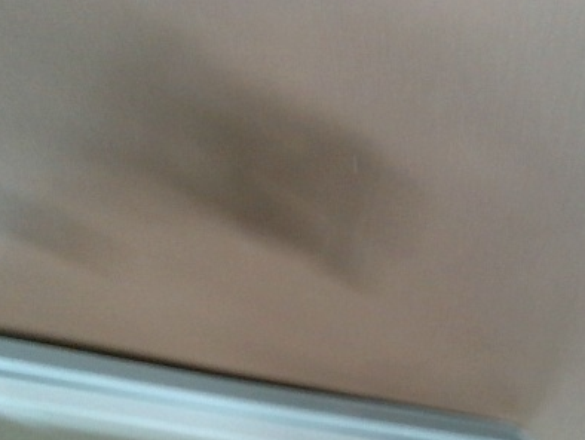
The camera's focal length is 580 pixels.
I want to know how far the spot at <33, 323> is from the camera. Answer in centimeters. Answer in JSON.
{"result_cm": 25.2}
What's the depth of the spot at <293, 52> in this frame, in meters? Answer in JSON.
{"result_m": 0.174}
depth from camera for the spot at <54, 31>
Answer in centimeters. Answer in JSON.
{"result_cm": 18.1}
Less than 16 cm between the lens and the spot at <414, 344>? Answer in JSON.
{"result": false}
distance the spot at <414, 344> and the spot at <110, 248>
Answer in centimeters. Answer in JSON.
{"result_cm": 12.6}
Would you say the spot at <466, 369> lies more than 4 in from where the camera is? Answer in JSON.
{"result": true}
